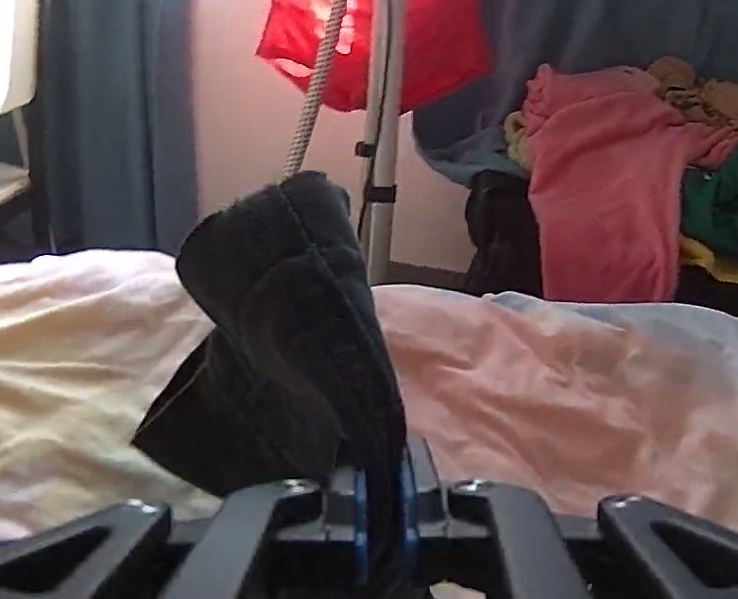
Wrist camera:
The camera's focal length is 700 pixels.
Query: How far is the surface at <696, 316> from me, looking through this camera, in centimeters? Number only.
Result: 57.5
Query: Estimate the distance from the camera to the surface at <98, 103>. Answer in centimeters. Number only.
Result: 177.9
Query: Give me the range from the camera to the surface at <652, 237>. Answer in centimeters. Number only.
Result: 115.7
Query: Depth check: is the surface at <484, 158> in front of the surface at <359, 21> from the camera's point of view? Reply YES or NO.
Result: NO
